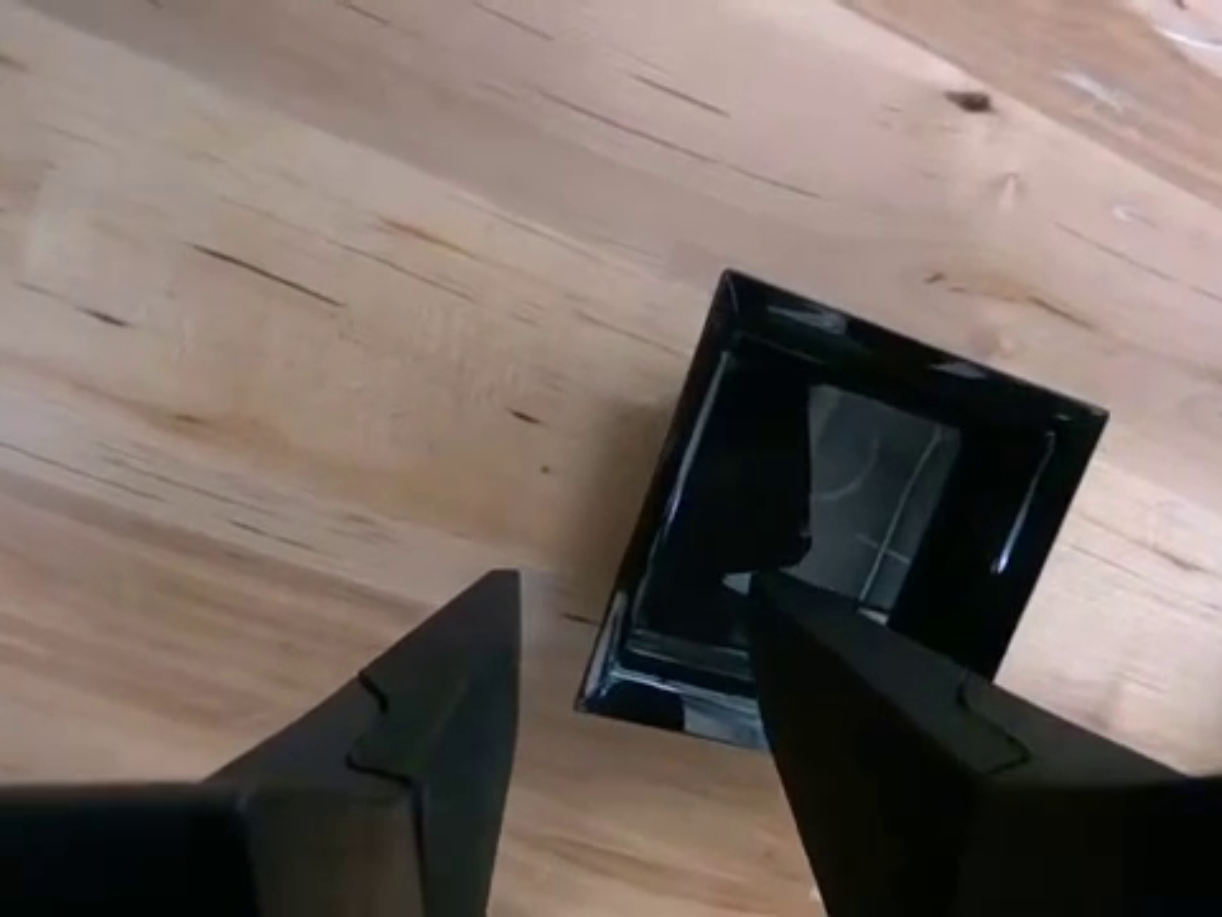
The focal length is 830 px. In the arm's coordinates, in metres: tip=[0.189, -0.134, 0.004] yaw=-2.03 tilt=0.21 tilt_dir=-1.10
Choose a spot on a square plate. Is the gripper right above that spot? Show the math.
Square plate: at (859, 520)
Spot straight below the gripper: (635, 580)
Error right in the picture: about 0.038 m
Error up in the picture: about 0.005 m
Picture right, in the arm's axes = (cos(yaw), sin(yaw)) = (cos(-2.03), sin(-2.03)) = (-0.443, -0.896)
Picture up, in the arm's axes = (-sin(yaw), cos(yaw)) = (0.896, -0.443)
Move = error right * picture right + error up * picture up = 0.038 * (-0.443, -0.896) + 0.005 * (0.896, -0.443) = (-0.012, -0.036) m
Goal = tip + move = (0.189, -0.134) + (-0.012, -0.036) = (0.177, -0.170) m
Distance to move = sqrt((-0.012)^2 + (-0.036)^2) = 0.038 m
Lined up (within 0.02 m)? 0.038 >= 0.02, so no
